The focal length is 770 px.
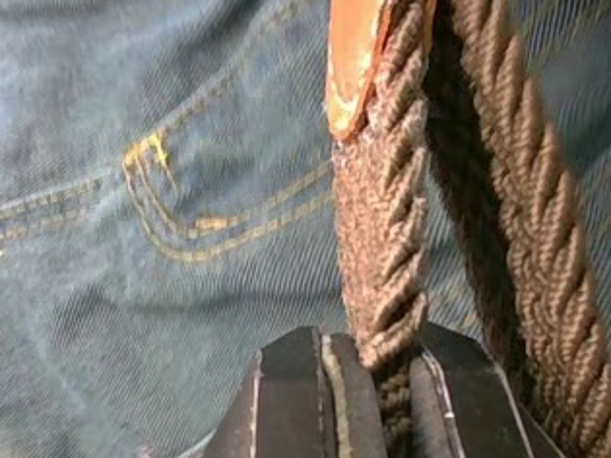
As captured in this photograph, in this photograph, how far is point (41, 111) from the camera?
21.8 centimetres

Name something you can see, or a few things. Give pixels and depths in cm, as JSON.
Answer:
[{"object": "brown braid", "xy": [381, 216], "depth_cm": 8.5}]

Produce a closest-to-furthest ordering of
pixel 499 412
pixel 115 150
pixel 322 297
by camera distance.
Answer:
1. pixel 499 412
2. pixel 322 297
3. pixel 115 150

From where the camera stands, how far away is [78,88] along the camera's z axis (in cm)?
20.9

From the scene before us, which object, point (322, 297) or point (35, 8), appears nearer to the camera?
point (322, 297)

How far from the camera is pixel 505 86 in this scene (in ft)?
0.273

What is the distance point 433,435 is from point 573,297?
2.2cm

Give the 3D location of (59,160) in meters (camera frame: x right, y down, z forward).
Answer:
(-0.067, -0.018, 0.211)

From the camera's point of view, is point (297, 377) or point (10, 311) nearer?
point (297, 377)

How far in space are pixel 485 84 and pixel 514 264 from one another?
20 millimetres

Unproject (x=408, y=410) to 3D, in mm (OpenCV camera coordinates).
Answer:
(11, 19, 79)

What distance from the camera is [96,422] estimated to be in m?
0.202

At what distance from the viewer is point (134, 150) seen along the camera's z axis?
19.3 centimetres

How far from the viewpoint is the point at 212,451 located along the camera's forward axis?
0.231ft

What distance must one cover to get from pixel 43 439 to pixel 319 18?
140 millimetres

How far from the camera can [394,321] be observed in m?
0.082

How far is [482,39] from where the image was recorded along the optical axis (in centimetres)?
8.5

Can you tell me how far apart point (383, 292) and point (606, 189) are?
6.0cm
